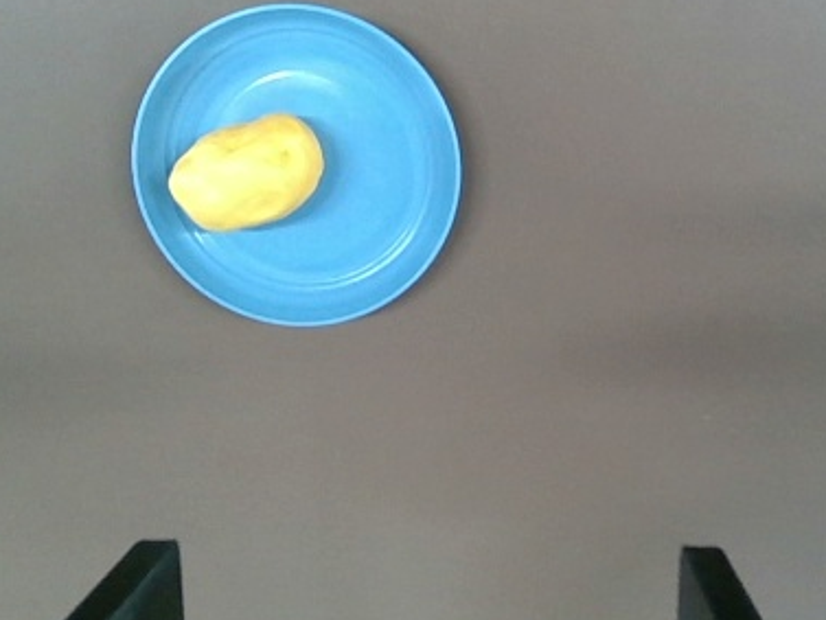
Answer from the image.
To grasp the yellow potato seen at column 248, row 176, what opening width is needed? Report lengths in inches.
2.3 inches
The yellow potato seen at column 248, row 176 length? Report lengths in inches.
3.5 inches
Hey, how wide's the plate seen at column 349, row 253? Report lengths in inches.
7.8 inches
